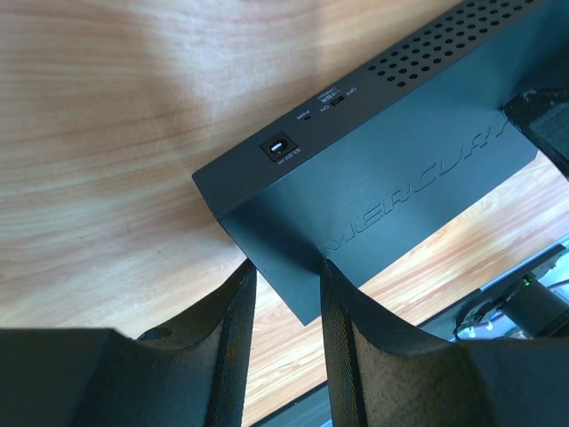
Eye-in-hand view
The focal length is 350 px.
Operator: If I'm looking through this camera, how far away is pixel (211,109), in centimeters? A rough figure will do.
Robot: 11 centimeters
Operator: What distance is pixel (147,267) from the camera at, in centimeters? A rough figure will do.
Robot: 13 centimeters
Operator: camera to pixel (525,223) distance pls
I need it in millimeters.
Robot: 352 millimeters
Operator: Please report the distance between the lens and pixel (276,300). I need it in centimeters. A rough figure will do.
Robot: 20 centimeters
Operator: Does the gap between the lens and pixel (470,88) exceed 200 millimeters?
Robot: no
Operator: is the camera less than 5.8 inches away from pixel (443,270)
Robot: no
